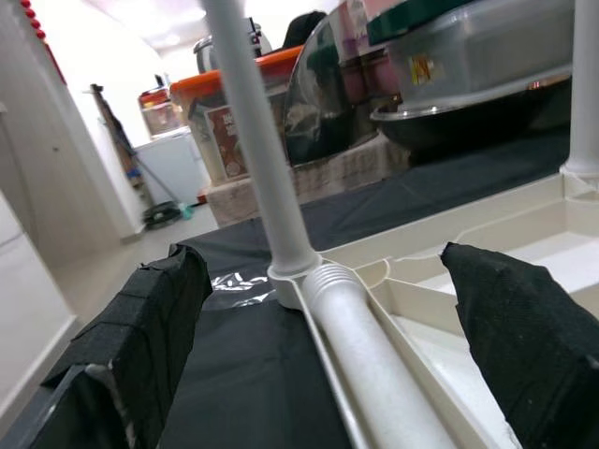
Looking at the spot at pixel x=535, y=284 and the spot at pixel x=515, y=197, the one further back is the spot at pixel x=515, y=197.
The depth gap between the spot at pixel x=132, y=316 and the farther spot at pixel x=535, y=79 is 581 mm.
The spot at pixel x=340, y=50 has a depth from the camera of 1026 mm.
The photo places the spot at pixel x=351, y=399 at a depth of 230 mm.
The photo places the spot at pixel x=416, y=409 at a depth of 207 mm.
